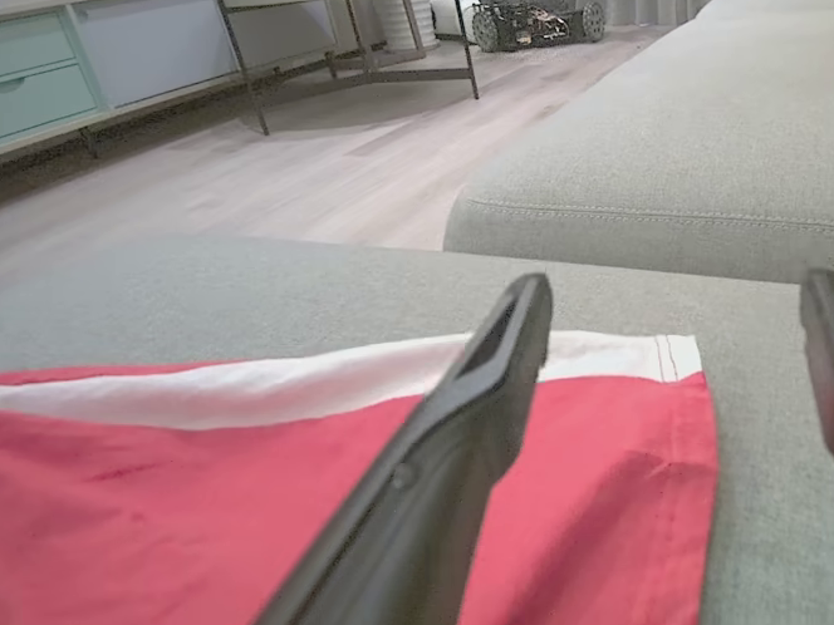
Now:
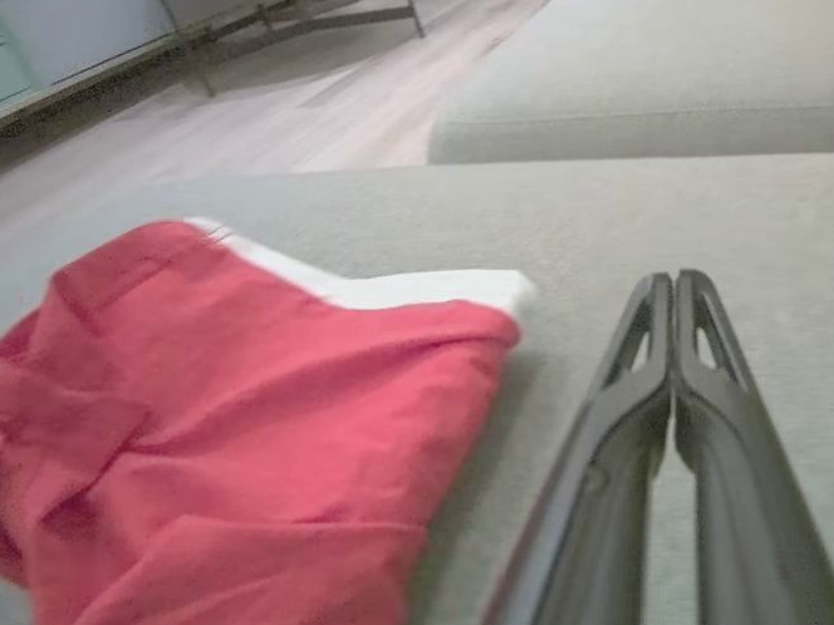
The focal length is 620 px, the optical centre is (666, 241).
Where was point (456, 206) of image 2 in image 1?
[447, 316]
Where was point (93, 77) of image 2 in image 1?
[157, 104]
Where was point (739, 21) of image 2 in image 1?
[795, 123]
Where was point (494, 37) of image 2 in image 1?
[545, 104]
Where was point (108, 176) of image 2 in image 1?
[148, 202]
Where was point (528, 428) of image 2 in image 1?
out of view
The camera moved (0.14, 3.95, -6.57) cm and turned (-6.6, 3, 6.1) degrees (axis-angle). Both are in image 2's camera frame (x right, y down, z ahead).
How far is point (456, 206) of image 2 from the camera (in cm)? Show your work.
Match in image 1: (447, 316)
Lens distortion: small
Without the rotation = (447, 316) rotated by (6.6, -3, -6.1) degrees = (418, 270)
Shift in y = 270 - 206 = 64 px
Pixels from centre = 270 - 241 = 29 px
Depth = (focal length · move down - pixels from centre · move ahead) / shift = (620 · 3.95 - 29 · (-6.57)) / 64 = (2449 - (-190.53)) / 64 = 2639.53 / 64 = 41.2 cm
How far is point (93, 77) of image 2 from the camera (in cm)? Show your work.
Match in image 1: (157, 104)
Lens distortion: too large to triangulate
Depth by eye ≈ 194.9 cm
